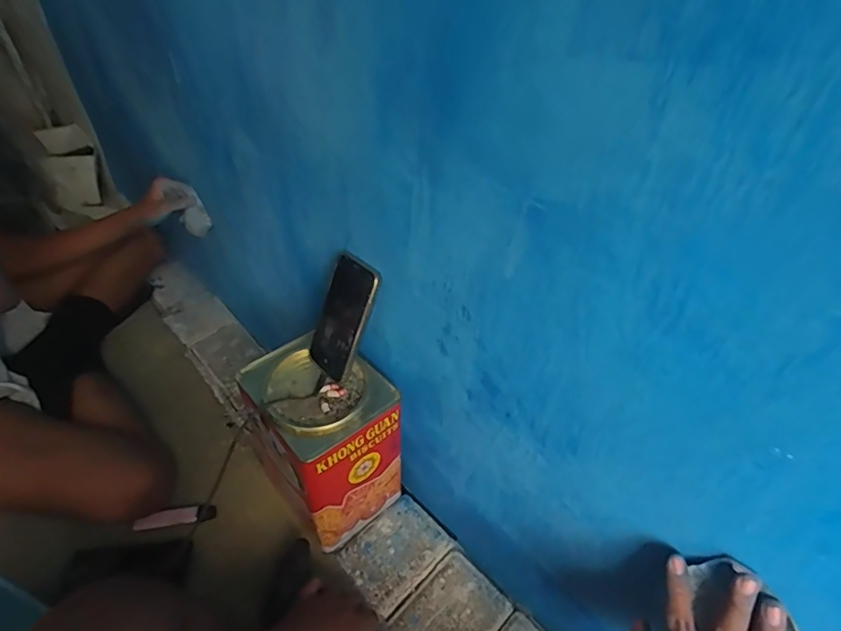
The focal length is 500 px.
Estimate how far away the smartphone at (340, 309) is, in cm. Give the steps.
Edge pixels: (362, 261), (326, 374)
Actual span across the line of sight ≈ 13.9 cm
Apparent span = √((362 - 326)² + (374 - 261)²) = 119 px
Distance = focal length × actual span / apparent span = 500 × 13.9 / 119 = 58.4 cm
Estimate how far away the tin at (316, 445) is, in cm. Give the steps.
Edge pixels: (273, 351), (387, 508)
Actual span across the line of sight ≈ 27.0 cm
Apparent span = √((387 - 273)² + (508 - 351)²) = 194 px
Distance = focal length × actual span / apparent span = 500 × 27.0 / 194 = 69.6 cm
